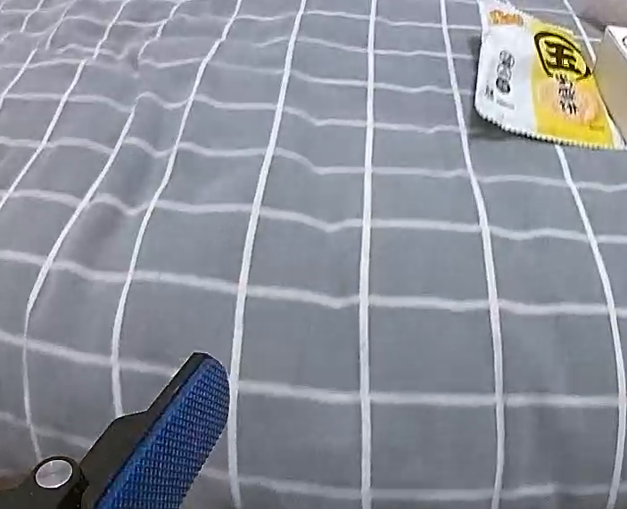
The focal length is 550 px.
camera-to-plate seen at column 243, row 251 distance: can't see any plate
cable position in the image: cable not found
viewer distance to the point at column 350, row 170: 25.1 centimeters
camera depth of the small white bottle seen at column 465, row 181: no small white bottle in this image
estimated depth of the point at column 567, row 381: 18.2 centimeters
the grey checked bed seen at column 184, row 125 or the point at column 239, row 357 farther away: the grey checked bed seen at column 184, row 125
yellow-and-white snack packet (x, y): column 540, row 76
